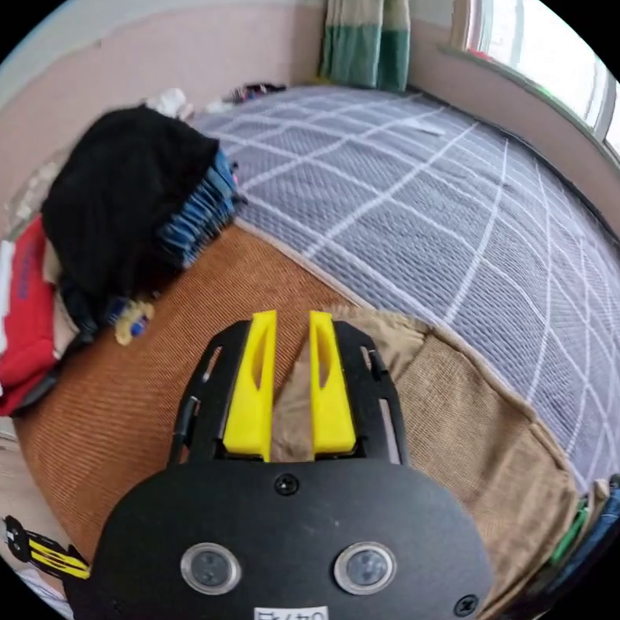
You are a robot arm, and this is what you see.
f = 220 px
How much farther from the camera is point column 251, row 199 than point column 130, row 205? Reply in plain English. About 22.3 cm.
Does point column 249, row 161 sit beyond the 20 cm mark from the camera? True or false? true
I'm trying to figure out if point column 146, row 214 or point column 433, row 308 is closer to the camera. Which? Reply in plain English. Point column 146, row 214 is closest.
